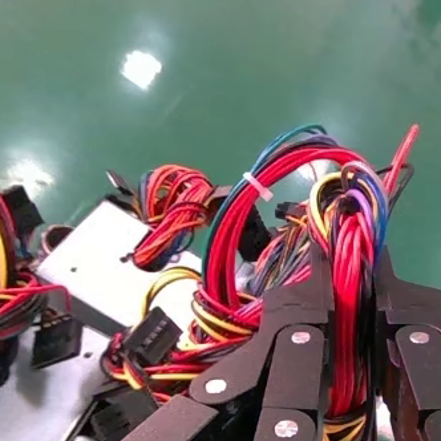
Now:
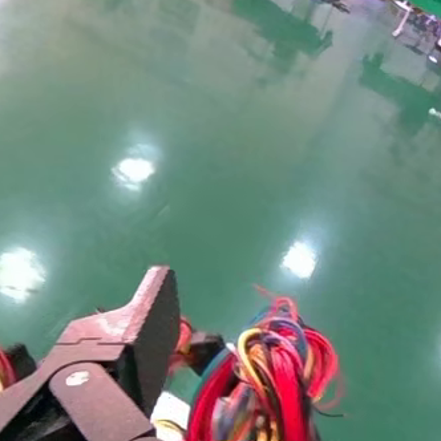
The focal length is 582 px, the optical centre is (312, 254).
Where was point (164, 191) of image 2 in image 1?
[173, 87]
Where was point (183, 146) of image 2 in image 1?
[192, 37]
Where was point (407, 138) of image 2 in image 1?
[427, 33]
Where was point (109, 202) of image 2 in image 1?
[118, 96]
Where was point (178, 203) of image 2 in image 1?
[188, 97]
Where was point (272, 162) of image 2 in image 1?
[285, 56]
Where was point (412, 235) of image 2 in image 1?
[429, 135]
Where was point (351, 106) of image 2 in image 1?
out of view
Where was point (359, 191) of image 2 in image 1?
[375, 88]
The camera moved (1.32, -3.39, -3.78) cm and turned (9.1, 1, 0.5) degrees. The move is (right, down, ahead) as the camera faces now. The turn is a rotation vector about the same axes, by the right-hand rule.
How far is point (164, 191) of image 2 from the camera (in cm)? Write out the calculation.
In image 1: (173, 87)
Lens distortion: small
Corrected for the turn = (173, 87) rotated by (-9.1, -1, -0.5) degrees = (166, 184)
Shift in y = 184 − 191 = -7 px, too small to triangulate
Depth ≈ 224.5 cm
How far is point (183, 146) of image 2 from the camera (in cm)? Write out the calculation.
In image 1: (192, 37)
Lens distortion: small
Corrected for the turn = (192, 37) rotated by (-9.1, -1, -0.5) degrees = (185, 138)
Shift in y = 138 − 146 = -8 px, too small to triangulate
Depth ≈ 254.9 cm
